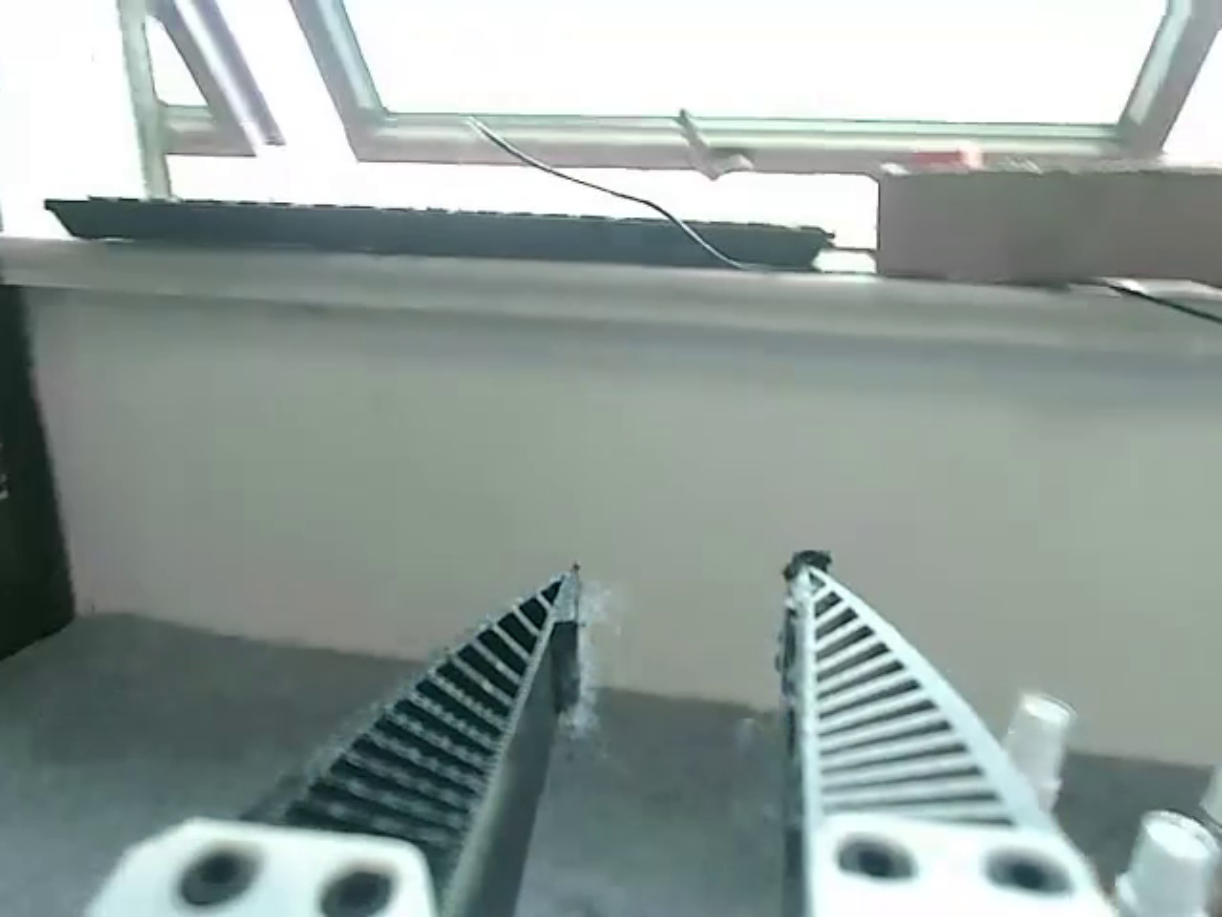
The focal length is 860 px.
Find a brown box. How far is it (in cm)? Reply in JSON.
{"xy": [1043, 220], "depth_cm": 41.3}
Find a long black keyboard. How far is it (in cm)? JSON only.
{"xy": [422, 224], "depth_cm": 47.4}
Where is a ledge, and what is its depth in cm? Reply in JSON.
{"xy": [382, 268], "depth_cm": 48.7}
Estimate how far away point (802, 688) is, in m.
0.10
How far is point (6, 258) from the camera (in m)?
0.52
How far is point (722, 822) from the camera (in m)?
0.42
